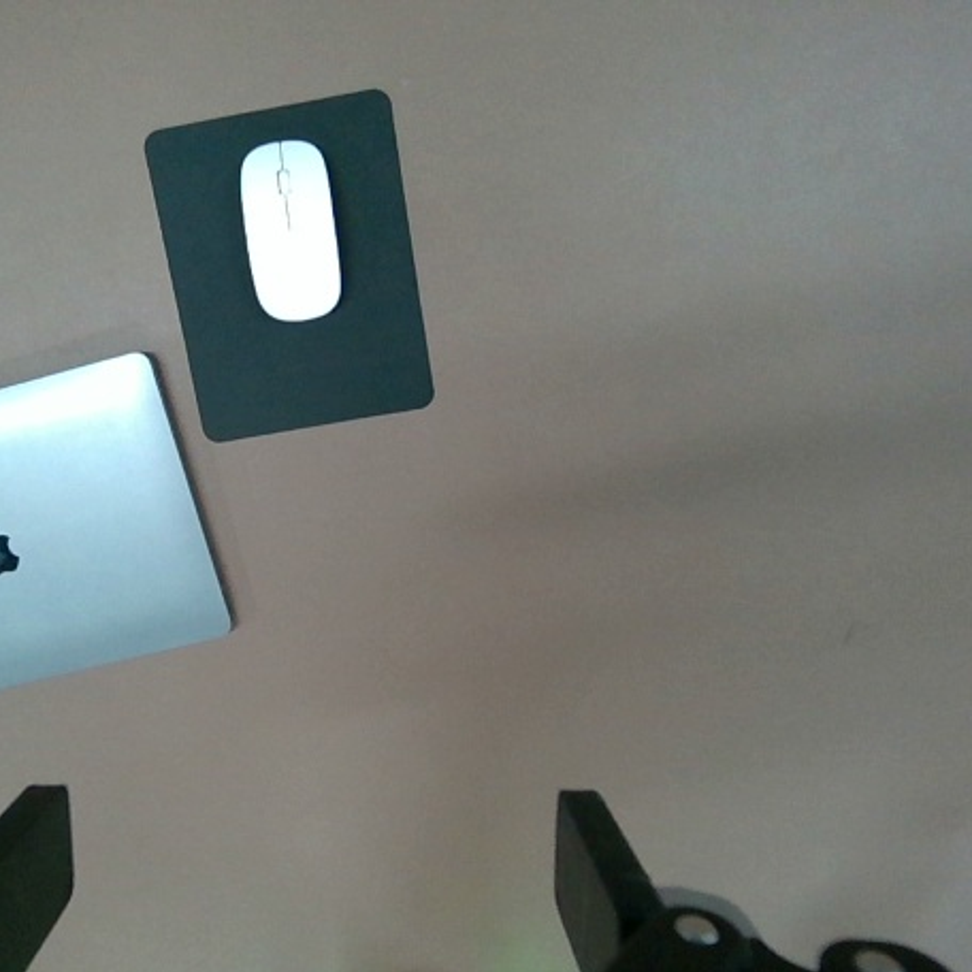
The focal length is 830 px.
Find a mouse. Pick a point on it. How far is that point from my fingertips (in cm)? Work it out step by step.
Where the fingertips would meet: at (312, 833), depth ≈ 16.4 cm
Mouse: at (284, 175), depth ≈ 53.0 cm
Forward = object depth − fingertip depth = 53.0 − 16.4 = 36.6 cm
Right of the fingertips ≈ -4.1 cm
Down from the fingertips ≈ -28.4 cm
Distance = √(forward² + right² + down²) = √(36.6² + (-4.1)² + (-28.4)²) = 46.5 cm
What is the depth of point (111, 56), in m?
0.532
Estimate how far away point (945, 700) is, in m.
0.634
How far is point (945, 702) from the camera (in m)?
0.635
